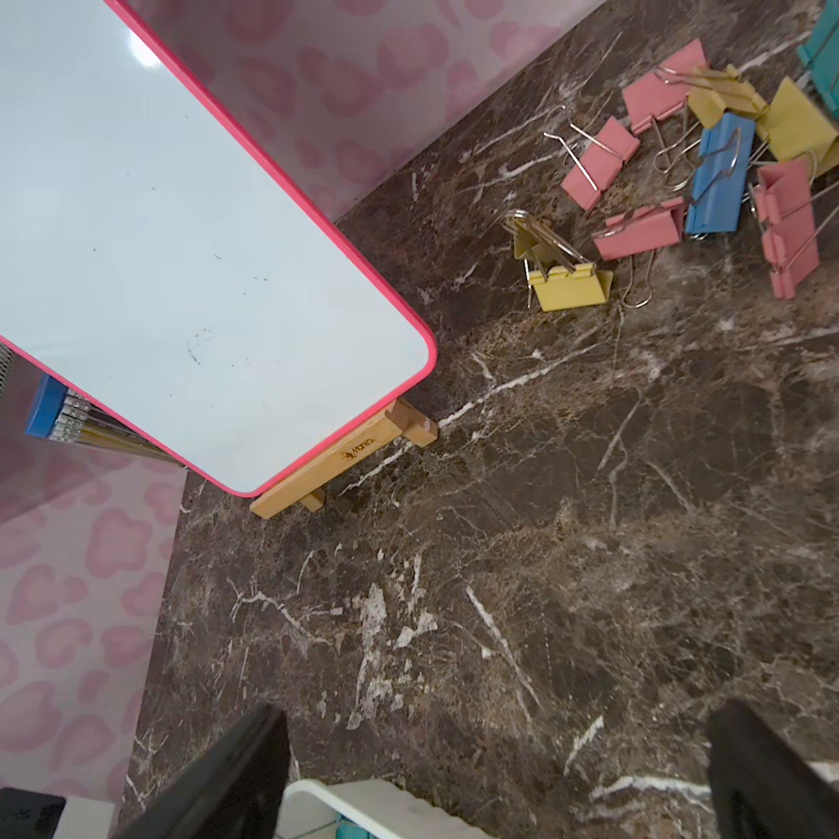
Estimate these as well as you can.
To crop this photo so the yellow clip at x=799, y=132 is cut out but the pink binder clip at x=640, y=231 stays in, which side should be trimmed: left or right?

right

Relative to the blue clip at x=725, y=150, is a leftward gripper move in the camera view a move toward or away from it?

away from

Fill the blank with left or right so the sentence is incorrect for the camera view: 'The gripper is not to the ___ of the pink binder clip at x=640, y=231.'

left

